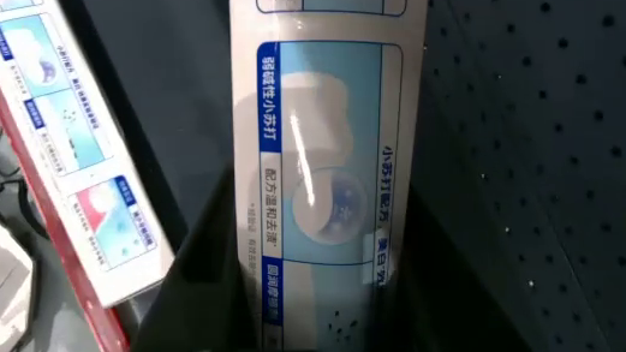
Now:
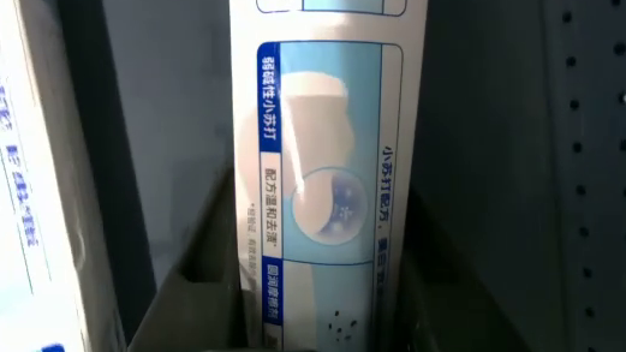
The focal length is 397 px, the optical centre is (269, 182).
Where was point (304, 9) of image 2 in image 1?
moved
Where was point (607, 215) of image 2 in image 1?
[457, 81]
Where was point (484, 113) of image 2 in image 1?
hidden
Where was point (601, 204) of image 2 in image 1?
[451, 76]
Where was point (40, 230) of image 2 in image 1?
[98, 121]
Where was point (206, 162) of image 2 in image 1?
[182, 107]
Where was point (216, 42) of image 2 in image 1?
[169, 35]
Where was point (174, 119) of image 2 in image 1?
[155, 85]
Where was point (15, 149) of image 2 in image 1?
[76, 82]
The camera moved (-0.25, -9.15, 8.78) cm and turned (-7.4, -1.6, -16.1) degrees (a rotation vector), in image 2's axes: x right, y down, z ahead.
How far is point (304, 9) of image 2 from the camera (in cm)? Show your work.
In image 1: it moved, so can't triangulate
Depth ≈ 6.9 cm
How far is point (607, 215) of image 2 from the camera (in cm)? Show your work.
In image 1: (457, 81)
Lens distortion: too large to triangulate
Depth ≈ 21.3 cm
